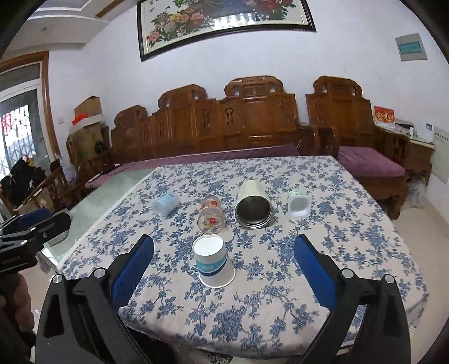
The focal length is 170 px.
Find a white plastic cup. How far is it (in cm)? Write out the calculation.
Location: (169, 201)
Edge pixels: (155, 212), (178, 196)
Apparent size = sqrt((178 - 155)^2 + (212 - 196)^2) = 28 px
Physical size ≈ 8.8 cm
Distance = focal length * physical size / apparent size = 170 * 8.8 / 28 = 53.4 cm
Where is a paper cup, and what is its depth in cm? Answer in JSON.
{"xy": [214, 264], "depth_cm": 25.8}
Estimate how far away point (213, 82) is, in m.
1.38
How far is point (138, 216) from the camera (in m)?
0.53
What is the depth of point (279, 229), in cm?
39.2
